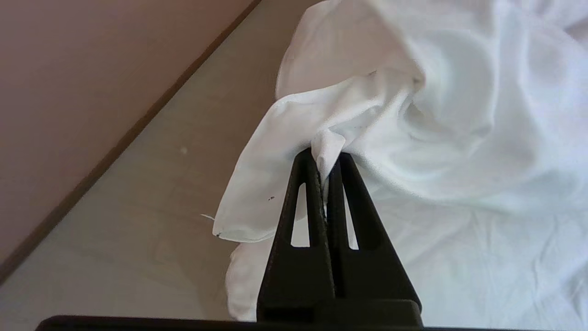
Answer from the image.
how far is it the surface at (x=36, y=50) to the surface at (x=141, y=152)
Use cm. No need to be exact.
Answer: 46 centimetres or so.
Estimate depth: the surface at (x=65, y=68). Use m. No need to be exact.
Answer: Approximately 0.79 metres.
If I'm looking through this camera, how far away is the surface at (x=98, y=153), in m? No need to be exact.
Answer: Approximately 0.98 metres.
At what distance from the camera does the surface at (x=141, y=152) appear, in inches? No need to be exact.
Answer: That's 44 inches.
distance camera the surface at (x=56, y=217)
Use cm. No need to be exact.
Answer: I'd say 90 centimetres.
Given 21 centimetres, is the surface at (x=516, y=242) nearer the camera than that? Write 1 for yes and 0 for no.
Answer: 0
